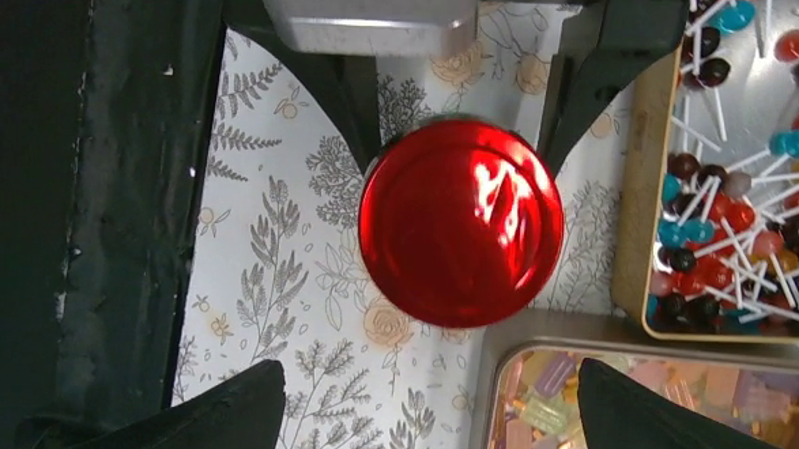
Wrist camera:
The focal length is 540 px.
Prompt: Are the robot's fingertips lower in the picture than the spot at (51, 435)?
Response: No.

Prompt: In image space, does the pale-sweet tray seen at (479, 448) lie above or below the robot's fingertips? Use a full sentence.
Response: In the picture, the pale-sweet tray seen at (479, 448) is below the robot's fingertips.

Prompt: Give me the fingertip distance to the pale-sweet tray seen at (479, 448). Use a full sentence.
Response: The pale-sweet tray seen at (479, 448) lies roughly 0.150 meters from the fingertips.

